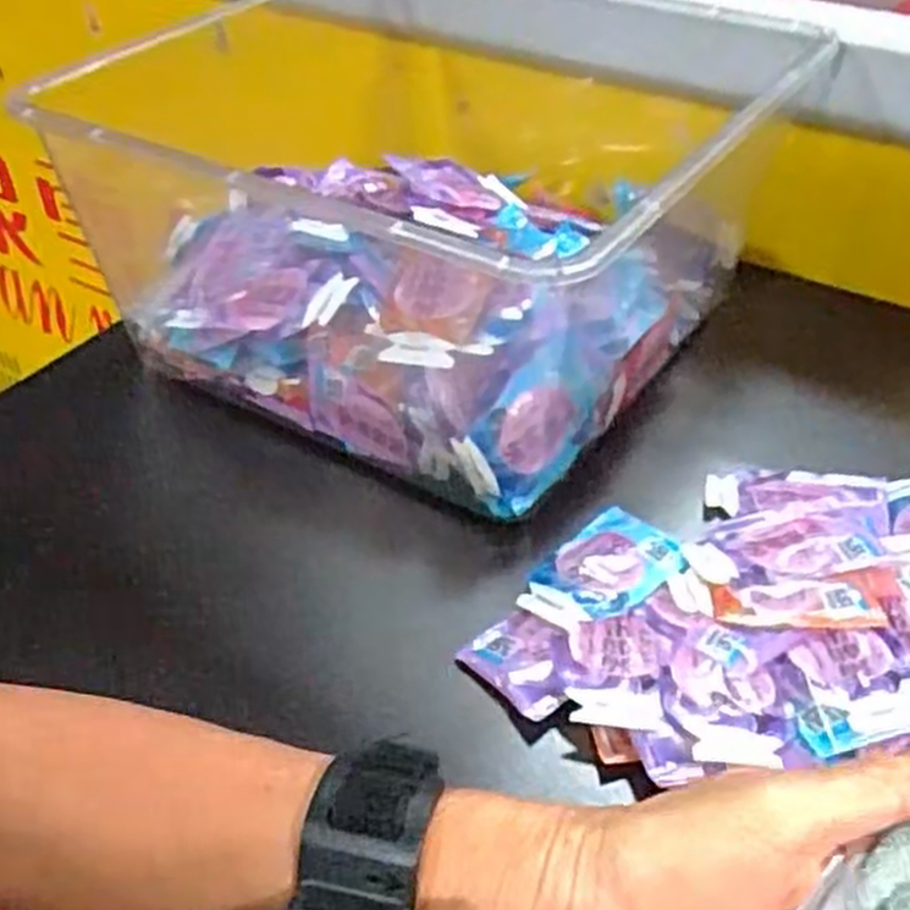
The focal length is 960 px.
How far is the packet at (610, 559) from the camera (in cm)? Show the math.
Opposite edges: (545, 620), (655, 527)
True size: about 6.2 cm
Size in pixels = sqrt((655 - 545)^2 + (620 - 527)^2) = 144 px
Distance from the camera = focal length * true size / size in pixels = 960 * 6.2 / 144 = 41.3 cm
